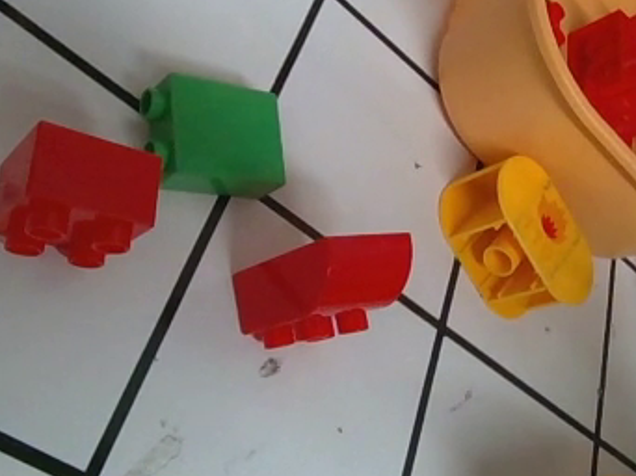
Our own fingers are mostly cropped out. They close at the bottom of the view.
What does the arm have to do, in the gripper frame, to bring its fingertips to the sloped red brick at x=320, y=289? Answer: left by 0.5 centimeters, down by 3.8 centimeters, forward by 9.5 centimeters
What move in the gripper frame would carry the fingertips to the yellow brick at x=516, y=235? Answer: right by 6.6 centimeters, down by 6.2 centimeters, forward by 16.7 centimeters
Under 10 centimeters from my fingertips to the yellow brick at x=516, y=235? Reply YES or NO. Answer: NO
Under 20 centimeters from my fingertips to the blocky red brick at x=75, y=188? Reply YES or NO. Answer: YES
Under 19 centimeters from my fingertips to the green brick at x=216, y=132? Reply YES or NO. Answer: YES
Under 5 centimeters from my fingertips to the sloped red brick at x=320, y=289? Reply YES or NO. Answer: NO
